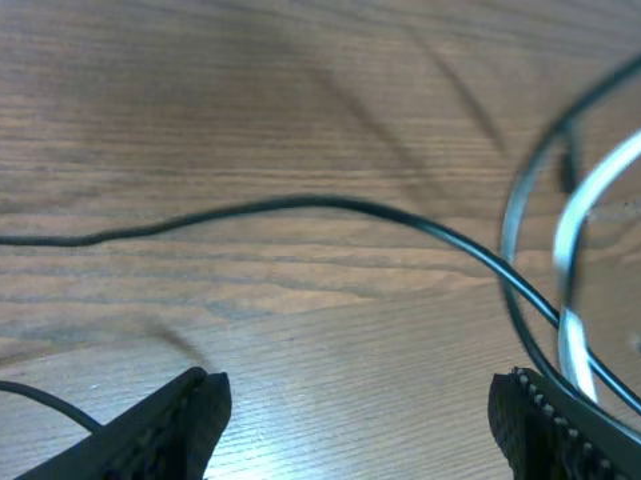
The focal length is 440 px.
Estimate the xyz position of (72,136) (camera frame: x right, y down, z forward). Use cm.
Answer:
(-13.7, -5.8, 25.4)

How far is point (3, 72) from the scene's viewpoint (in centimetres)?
24.8

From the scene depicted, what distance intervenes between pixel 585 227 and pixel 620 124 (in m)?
0.112

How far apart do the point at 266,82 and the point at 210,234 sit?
0.348 feet

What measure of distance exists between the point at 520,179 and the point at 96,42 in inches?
12.11

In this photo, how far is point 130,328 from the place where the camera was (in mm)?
252

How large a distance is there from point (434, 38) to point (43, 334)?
32.4 centimetres

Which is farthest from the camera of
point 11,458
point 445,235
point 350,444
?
point 445,235

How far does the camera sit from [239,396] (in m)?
0.265

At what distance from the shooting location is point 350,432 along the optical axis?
0.281 meters

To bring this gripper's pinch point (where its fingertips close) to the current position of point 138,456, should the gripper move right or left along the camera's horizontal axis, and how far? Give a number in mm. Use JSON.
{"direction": "left", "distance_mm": 36}

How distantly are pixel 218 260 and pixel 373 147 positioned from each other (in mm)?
131

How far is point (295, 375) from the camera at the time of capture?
0.901 feet

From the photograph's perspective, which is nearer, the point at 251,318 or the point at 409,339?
the point at 251,318

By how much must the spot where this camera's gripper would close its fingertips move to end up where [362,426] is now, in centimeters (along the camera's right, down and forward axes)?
(2.0, 8.9, 18.8)

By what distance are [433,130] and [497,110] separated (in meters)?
0.065

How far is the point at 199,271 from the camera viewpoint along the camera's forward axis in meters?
0.265

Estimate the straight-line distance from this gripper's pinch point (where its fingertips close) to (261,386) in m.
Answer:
0.187

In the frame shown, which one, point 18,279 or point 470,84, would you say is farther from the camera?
point 470,84

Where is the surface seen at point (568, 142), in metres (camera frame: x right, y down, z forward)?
(0.215, -0.086, 0.357)

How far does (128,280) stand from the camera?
25.5 cm

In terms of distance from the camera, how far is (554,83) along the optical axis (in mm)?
359

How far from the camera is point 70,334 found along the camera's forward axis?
244mm

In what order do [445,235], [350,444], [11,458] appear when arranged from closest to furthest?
[11,458] < [350,444] < [445,235]

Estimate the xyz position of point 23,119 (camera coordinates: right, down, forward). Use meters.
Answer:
(-0.160, -0.065, 0.248)

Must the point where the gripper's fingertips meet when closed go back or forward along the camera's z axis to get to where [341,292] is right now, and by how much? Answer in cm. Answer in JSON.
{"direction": "forward", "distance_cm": 19.3}

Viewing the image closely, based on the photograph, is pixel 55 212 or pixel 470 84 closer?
pixel 55 212
